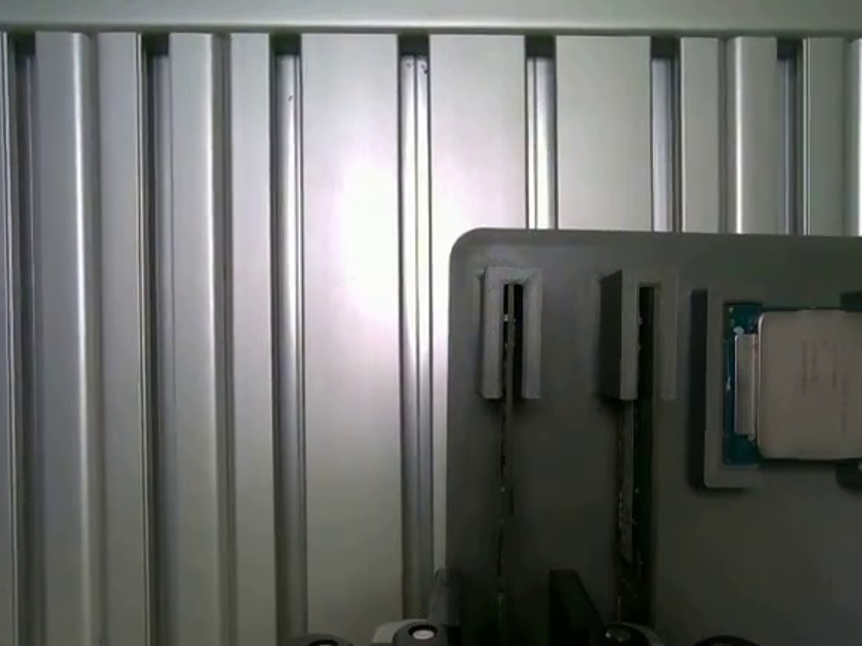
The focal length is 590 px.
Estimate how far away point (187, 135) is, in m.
0.182
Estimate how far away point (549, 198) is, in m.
0.186
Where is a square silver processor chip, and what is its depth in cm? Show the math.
Pixel: (823, 373)
Opposite edges: (823, 310), (823, 459)
Apparent span = 459 - 310 = 149 px
Real span ≈ 4.2 cm
Distance = focal length × real span / apparent span = 590 × 4.2 / 149 = 16.6 cm
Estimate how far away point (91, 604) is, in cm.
18.2
